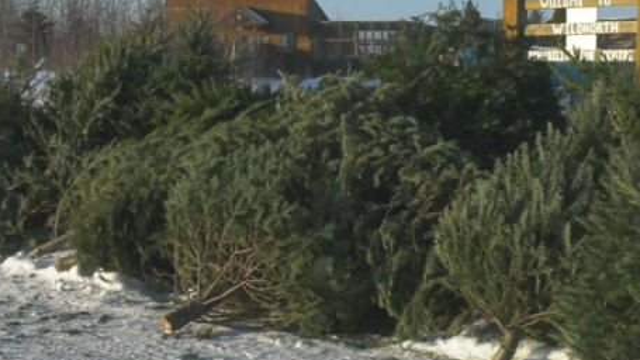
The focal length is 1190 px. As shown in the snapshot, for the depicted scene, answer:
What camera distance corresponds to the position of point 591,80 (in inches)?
314

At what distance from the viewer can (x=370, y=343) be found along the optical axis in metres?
7.75

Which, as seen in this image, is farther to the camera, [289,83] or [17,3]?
[17,3]

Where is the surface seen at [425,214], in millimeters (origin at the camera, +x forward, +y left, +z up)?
(7730, -689, -225)

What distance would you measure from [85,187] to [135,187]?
729 millimetres

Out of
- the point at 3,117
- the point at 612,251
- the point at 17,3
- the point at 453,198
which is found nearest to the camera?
the point at 612,251

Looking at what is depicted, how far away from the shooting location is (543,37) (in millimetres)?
10748

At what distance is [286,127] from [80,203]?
7.09 feet

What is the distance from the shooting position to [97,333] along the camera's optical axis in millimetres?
8120

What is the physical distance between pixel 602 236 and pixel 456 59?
3.42m

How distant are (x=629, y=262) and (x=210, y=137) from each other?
13.5 ft

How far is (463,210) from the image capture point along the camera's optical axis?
7.09 meters

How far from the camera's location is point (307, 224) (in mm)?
7963

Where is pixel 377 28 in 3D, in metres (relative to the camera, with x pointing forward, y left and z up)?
(27.14, -1.32, 3.45)

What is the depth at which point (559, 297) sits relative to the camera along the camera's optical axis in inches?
250

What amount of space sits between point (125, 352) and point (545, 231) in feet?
9.11

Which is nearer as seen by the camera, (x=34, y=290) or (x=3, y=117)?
(x=34, y=290)

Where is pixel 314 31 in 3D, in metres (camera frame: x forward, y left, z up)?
(32.98, 0.15, 4.10)

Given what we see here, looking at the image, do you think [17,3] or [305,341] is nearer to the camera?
[305,341]

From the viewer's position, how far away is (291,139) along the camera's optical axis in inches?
336

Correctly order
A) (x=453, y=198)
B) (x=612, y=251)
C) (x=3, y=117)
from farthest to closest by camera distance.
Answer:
(x=3, y=117) > (x=453, y=198) > (x=612, y=251)

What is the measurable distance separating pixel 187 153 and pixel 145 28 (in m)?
2.99

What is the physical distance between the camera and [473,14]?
9.51 meters
